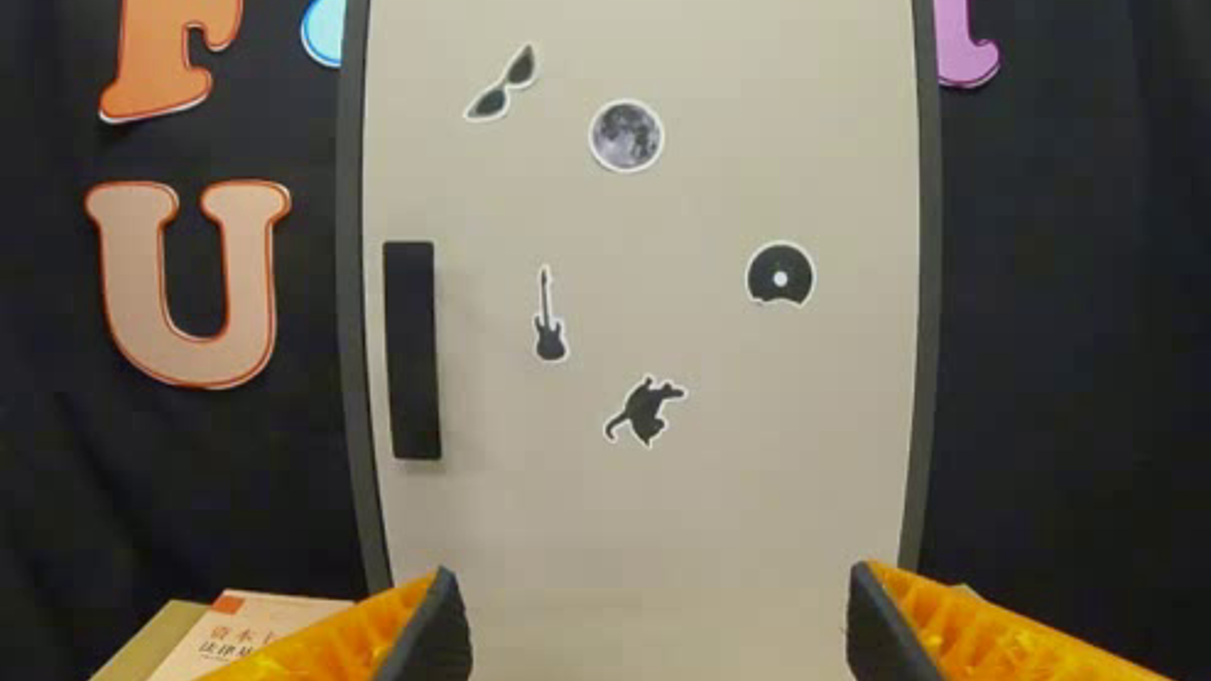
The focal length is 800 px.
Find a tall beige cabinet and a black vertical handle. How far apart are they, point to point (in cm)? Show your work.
Tall beige cabinet: at (648, 265), depth ≈ 46.0 cm
Black vertical handle: at (415, 351), depth ≈ 43.9 cm
Difference across the image ≈ 14.3 cm
Depth difference = 46.0 - 43.9 = 2.1 cm
Total distance = √(difference across the image² + depth difference²) = √(14.3² + 2.1²) = 14.5 cm
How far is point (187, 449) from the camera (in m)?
0.96
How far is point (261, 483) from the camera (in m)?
0.98
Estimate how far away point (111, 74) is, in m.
0.92
